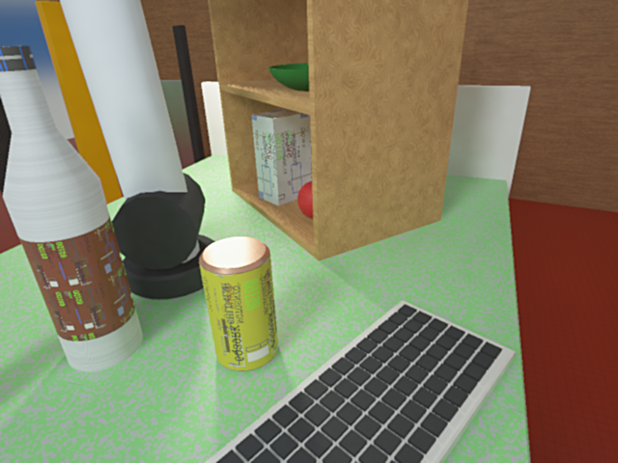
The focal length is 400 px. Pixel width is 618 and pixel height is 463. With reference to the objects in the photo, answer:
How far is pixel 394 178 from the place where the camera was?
0.610 metres

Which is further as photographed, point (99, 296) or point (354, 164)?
point (354, 164)

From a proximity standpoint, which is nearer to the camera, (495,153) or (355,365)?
(355,365)

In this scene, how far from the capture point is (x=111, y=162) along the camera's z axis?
2209 millimetres

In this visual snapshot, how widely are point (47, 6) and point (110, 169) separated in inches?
30.99

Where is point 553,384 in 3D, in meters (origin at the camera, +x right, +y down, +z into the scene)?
(0.872, 0.545, 1.431)

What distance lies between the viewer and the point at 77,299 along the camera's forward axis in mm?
373

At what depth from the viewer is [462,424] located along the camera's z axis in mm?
327

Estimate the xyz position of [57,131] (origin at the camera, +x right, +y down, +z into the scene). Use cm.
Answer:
(-21.4, -8.5, 34.3)

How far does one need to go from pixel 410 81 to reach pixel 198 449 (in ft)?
1.657

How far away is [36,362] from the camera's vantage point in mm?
425

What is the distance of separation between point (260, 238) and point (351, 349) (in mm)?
309

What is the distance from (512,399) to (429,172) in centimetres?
37.4

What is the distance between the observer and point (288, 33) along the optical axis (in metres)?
0.798

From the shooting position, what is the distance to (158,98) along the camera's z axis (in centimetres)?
45.8

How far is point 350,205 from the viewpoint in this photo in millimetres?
585
